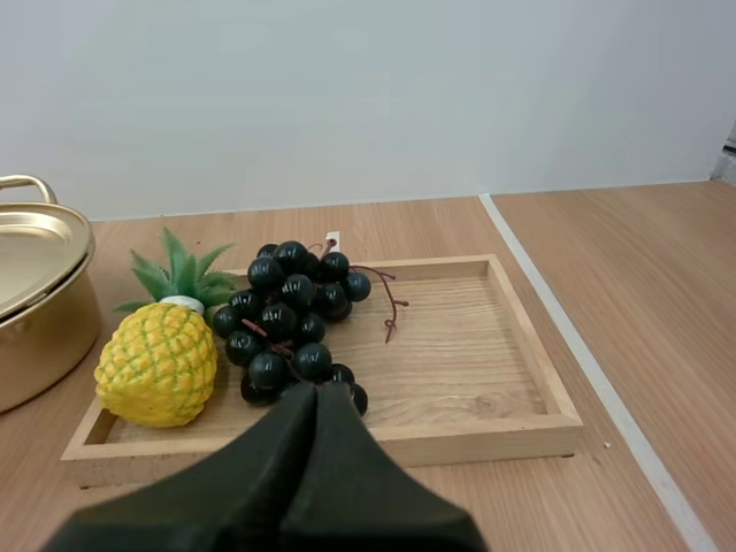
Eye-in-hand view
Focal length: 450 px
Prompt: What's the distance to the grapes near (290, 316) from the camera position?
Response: About 251 millimetres.

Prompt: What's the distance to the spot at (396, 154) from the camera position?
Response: About 454 millimetres.

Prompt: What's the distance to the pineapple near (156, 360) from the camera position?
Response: About 220 millimetres.

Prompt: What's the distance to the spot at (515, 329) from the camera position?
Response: About 292 millimetres.

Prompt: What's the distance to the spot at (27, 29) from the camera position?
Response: About 368 millimetres.

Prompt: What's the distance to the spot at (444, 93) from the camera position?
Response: About 422 millimetres.

